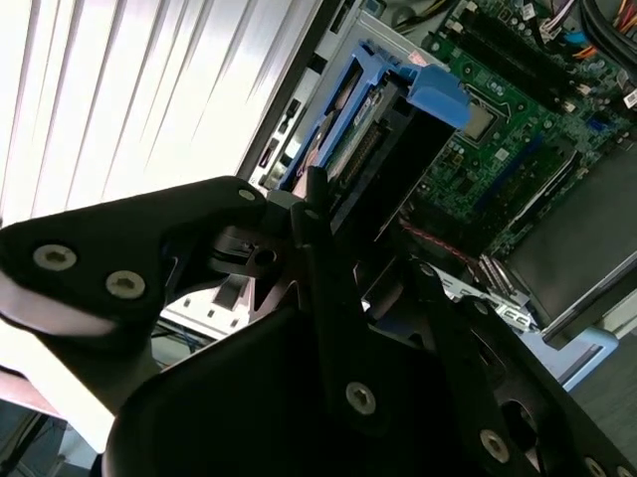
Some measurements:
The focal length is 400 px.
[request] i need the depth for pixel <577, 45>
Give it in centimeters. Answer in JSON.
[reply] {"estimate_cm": 36.7}
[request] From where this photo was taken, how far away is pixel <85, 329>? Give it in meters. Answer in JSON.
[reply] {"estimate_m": 0.065}
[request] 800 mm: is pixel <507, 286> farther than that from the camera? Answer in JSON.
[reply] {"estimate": false}
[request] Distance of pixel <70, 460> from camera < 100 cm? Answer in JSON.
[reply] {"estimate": false}
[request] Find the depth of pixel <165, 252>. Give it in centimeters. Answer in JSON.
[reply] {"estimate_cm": 8.6}
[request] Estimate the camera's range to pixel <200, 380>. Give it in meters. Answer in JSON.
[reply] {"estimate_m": 0.064}
